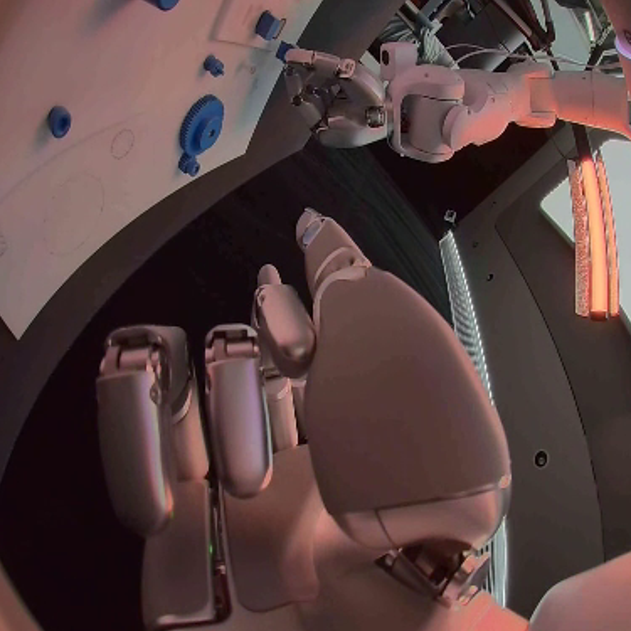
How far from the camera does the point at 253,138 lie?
1.207 feet

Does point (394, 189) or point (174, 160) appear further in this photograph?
point (394, 189)

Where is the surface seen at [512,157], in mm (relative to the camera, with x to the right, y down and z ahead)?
(2476, -1624, 1920)

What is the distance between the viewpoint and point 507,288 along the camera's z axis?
1.48m

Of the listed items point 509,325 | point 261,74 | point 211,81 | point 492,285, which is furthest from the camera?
point 492,285

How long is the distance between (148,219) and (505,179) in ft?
11.49

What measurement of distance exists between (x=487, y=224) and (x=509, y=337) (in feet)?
4.53

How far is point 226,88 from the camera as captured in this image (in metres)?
0.20

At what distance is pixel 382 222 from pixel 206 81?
1768mm

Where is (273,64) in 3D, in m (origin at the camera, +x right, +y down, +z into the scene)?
(-0.064, -0.273, 0.235)

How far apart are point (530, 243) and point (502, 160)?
1295mm

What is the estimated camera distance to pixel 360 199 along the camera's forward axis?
1650mm

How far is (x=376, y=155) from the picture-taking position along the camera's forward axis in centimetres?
246.5

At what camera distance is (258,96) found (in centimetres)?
26.9

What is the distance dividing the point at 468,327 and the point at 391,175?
1.76m

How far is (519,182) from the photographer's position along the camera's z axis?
6.046 ft

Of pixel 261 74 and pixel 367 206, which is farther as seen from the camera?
pixel 367 206

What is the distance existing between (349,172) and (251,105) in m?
1.69

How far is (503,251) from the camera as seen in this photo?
5.532ft

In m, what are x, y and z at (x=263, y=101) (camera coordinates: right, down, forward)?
(-0.086, -0.265, 0.290)

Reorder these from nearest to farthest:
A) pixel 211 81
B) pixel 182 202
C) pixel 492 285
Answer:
pixel 211 81
pixel 182 202
pixel 492 285

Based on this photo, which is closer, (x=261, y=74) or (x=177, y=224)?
(x=261, y=74)

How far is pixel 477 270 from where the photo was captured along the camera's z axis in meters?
1.92
